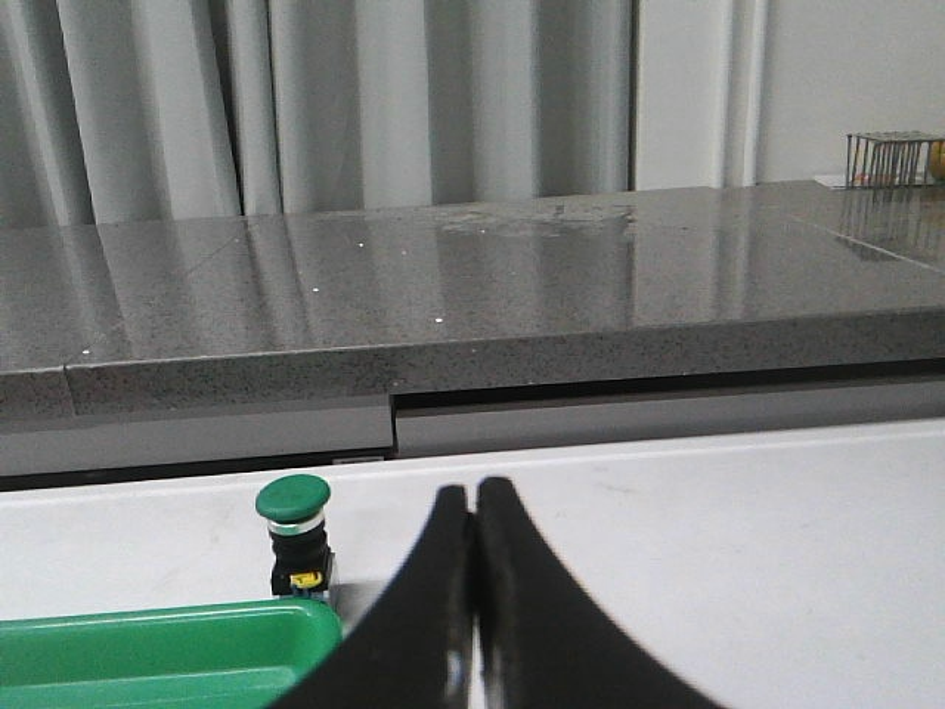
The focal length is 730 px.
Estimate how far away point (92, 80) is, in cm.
103.1
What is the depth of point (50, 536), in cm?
49.4
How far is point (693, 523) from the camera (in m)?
0.468
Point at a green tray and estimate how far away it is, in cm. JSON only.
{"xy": [231, 656], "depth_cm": 37.2}
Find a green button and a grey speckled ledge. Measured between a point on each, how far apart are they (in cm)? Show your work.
Green button: at (293, 498), depth ≈ 38.0 cm
Grey speckled ledge: at (155, 316), depth ≈ 62.9 cm
Offset in the image plane ≈ 20.4 cm
Depth offset = 62.9 − 38.0 = 24.9 cm
Distance = √(offset in the image plane² + depth offset²) = √(20.4² + 24.9²) = 32.2 cm
